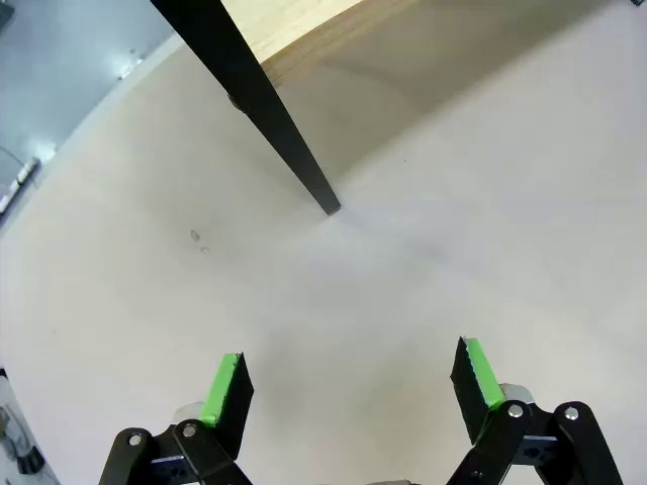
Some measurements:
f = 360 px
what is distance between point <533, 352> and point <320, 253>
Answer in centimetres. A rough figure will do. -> They're about 17 centimetres apart.
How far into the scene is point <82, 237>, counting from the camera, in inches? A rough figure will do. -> It's 11 inches away.
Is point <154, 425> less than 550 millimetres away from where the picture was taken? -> yes
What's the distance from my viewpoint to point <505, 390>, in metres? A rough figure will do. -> Roughly 0.10 metres from the viewpoint.
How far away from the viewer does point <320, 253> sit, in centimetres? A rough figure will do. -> It's 25 centimetres away.
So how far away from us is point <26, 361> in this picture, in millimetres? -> About 269 millimetres.
